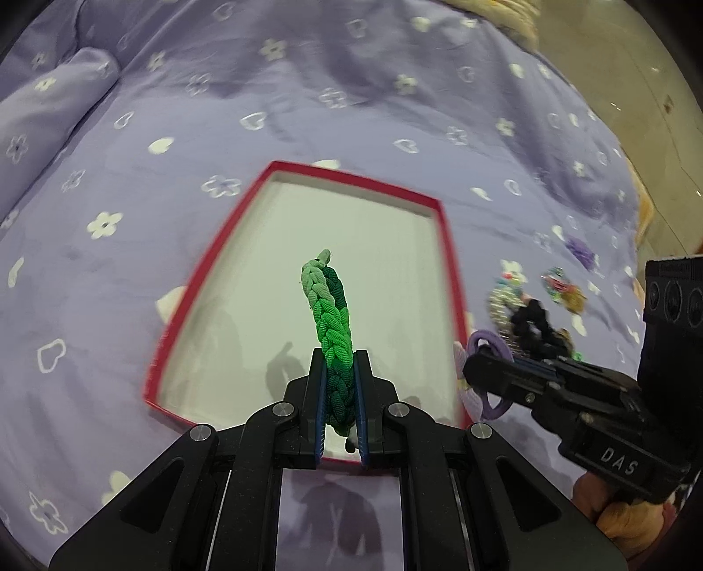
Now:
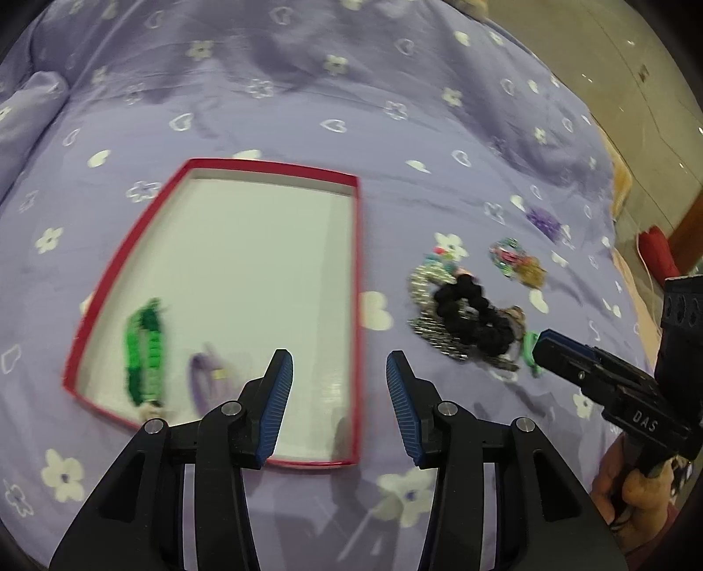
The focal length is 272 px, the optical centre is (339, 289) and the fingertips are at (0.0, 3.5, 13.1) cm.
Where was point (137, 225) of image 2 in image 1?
[227, 224]
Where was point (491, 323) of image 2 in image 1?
[550, 343]
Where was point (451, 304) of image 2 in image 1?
[524, 325]
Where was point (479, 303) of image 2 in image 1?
[542, 325]
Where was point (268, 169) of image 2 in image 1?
[352, 181]
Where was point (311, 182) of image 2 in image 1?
[394, 199]
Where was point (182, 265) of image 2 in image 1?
[277, 269]
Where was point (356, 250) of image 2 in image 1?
[449, 271]
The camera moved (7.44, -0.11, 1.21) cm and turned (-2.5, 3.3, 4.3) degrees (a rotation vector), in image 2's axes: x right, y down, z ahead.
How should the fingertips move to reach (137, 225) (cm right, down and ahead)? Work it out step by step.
Match in image 1: (227, 224)
Lens distortion: too large to triangulate
Estimated depth ~ 20.1 cm
Right of the camera ~ -19.2 cm
Down from the camera ~ -6.0 cm
From the fingertips = (right, down, depth) - fingertips = (-19.2, -6.0, 20.1) - (0.0, 3.5, 13.1) = (-19.2, -9.5, 7.0) cm
Would the fingertips close on that exact spot? no
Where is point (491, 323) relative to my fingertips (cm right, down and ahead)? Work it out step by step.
Match in image 1: (550, 343)
Lens distortion: too large to triangulate
Estimated depth ~ 22.3 cm
Right of the camera ~ 14.3 cm
Down from the camera ~ 3.2 cm
From the fingertips = (right, down, depth) - fingertips = (14.3, 3.2, 22.3) - (0.0, 3.5, 13.1) = (14.3, -0.3, 9.2) cm
Would the fingertips close on that exact spot? no
